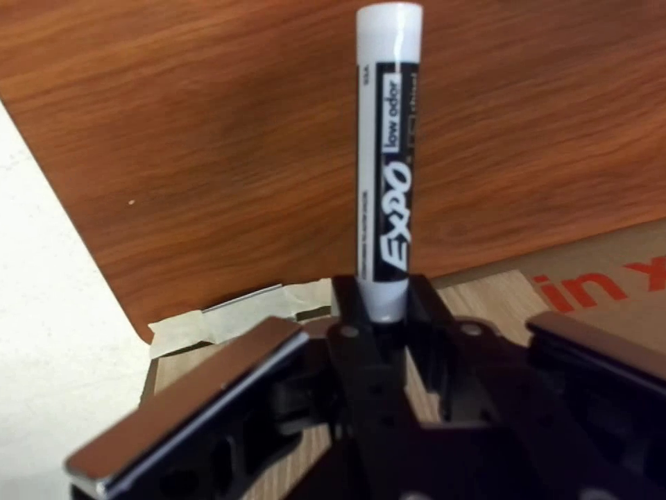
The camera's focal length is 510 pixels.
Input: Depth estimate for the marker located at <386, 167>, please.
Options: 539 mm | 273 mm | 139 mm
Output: 139 mm
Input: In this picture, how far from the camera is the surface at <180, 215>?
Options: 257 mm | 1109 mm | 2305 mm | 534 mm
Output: 257 mm
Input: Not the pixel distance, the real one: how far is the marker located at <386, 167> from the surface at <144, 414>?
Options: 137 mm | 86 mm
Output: 86 mm
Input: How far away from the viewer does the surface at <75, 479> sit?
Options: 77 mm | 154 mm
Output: 77 mm
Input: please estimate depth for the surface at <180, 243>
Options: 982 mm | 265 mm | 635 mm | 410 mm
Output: 265 mm
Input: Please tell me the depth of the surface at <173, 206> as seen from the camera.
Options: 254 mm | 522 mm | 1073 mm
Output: 254 mm
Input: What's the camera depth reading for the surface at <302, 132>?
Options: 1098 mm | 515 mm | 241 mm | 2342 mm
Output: 241 mm
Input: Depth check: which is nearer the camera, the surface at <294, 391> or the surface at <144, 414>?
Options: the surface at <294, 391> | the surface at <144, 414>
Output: the surface at <144, 414>
